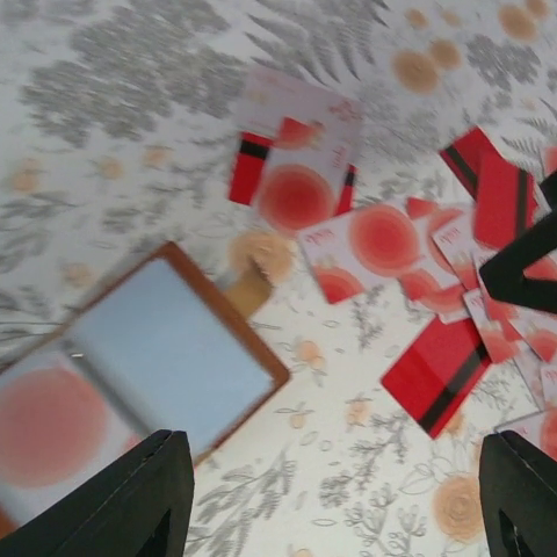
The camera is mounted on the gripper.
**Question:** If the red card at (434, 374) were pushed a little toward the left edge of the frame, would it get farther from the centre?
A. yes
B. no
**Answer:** B. no

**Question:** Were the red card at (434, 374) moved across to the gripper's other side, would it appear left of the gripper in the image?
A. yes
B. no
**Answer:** A. yes

